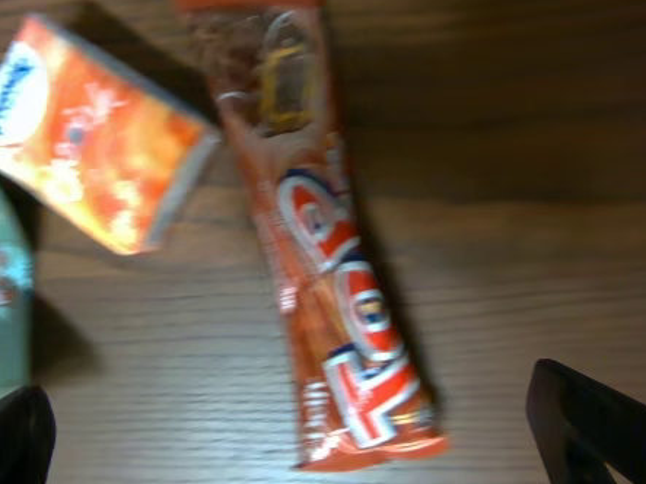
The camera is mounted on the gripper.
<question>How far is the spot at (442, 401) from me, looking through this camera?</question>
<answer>17.8 cm</answer>
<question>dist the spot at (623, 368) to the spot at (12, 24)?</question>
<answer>26.3 cm</answer>
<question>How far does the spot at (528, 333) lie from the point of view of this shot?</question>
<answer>17.6 cm</answer>
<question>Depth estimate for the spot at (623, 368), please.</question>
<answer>17.5 cm</answer>
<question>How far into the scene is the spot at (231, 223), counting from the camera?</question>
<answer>17.7 cm</answer>
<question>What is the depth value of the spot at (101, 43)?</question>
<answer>17.5 cm</answer>
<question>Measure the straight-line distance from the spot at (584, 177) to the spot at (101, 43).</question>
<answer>18.4 cm</answer>
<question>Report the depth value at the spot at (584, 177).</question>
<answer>17.3 cm</answer>
